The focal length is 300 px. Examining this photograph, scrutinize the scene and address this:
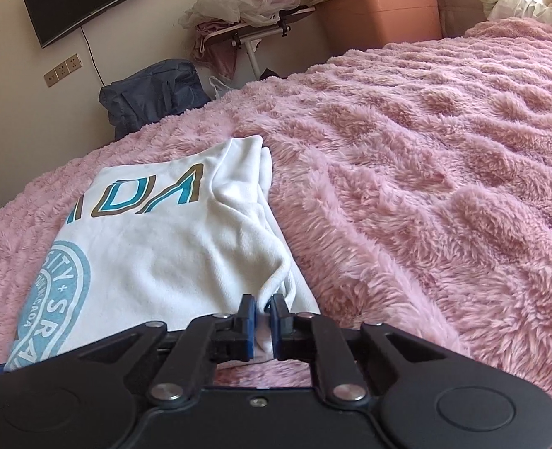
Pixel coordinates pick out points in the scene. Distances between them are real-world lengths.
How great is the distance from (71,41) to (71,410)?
1.946 meters

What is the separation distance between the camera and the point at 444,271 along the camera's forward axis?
162 mm

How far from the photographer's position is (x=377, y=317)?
0.145 m

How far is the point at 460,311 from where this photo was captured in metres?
0.134

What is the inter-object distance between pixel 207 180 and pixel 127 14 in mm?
1636

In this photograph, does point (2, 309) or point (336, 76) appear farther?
point (336, 76)

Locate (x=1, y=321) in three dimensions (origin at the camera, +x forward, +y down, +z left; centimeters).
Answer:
(23.5, 11.1, 31.3)

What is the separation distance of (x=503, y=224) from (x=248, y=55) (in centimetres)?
147.1

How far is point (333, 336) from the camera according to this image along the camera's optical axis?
8.2 centimetres

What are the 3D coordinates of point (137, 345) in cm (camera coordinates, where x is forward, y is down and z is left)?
(7.4, 3.3, 3.8)

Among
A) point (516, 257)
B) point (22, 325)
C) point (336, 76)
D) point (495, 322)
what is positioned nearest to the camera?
point (495, 322)

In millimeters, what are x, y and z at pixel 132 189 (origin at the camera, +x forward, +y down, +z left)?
(307, -38, 154)

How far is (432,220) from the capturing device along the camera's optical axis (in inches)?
7.61

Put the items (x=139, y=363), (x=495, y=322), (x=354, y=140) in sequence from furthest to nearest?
1. (x=354, y=140)
2. (x=495, y=322)
3. (x=139, y=363)

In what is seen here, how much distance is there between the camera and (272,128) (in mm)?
392

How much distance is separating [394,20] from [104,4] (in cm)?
139.9

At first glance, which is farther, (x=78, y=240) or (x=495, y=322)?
(x=78, y=240)

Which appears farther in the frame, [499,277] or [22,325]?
[22,325]

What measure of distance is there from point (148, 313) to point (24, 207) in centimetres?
71.0

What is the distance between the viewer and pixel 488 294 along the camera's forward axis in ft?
0.440

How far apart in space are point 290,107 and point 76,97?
1599 millimetres

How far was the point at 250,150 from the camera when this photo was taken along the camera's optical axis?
31.1 centimetres

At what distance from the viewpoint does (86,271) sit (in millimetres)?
207
